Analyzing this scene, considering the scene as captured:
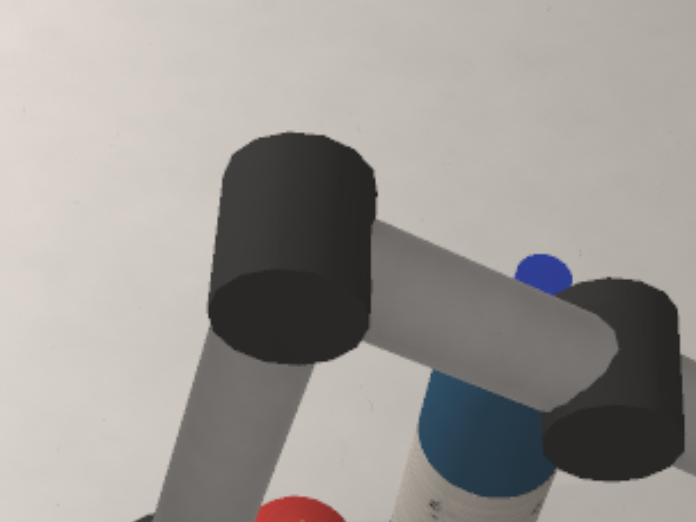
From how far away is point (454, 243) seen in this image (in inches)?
54.66

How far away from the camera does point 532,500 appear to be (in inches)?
43.04

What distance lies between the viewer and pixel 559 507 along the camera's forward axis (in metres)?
1.259

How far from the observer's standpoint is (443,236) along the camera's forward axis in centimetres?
139.1

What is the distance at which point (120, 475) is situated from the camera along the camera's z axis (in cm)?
123.4

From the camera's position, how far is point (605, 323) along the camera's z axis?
836 mm

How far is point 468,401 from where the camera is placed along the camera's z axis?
1.018 metres

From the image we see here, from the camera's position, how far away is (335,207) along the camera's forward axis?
740mm

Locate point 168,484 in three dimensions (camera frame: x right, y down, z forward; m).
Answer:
(-0.087, 0.108, 0.899)

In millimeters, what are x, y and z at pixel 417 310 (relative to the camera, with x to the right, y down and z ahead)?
(29, 20, 767)

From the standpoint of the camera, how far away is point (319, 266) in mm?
718

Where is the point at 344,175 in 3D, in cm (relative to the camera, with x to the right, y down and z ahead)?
(-0.1, -3.4, 75.2)
